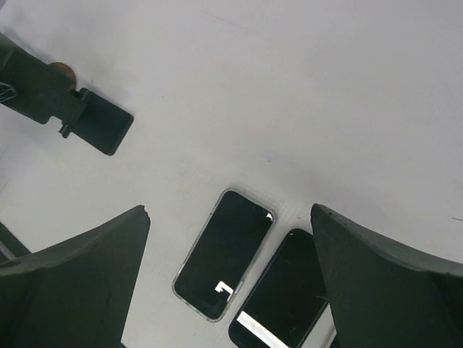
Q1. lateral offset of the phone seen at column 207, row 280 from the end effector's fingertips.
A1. Left: 28 mm.

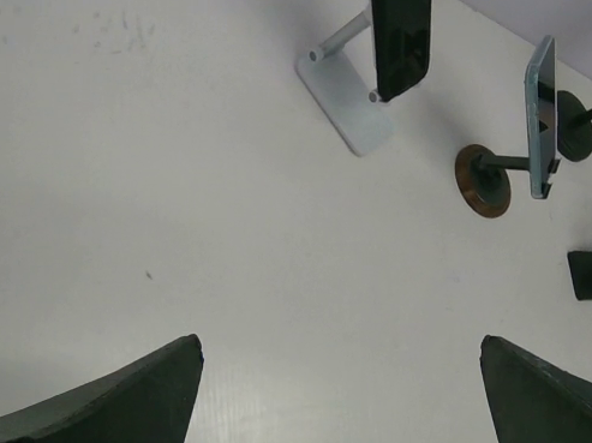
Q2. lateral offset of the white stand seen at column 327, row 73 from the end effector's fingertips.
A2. Left: 17 mm.

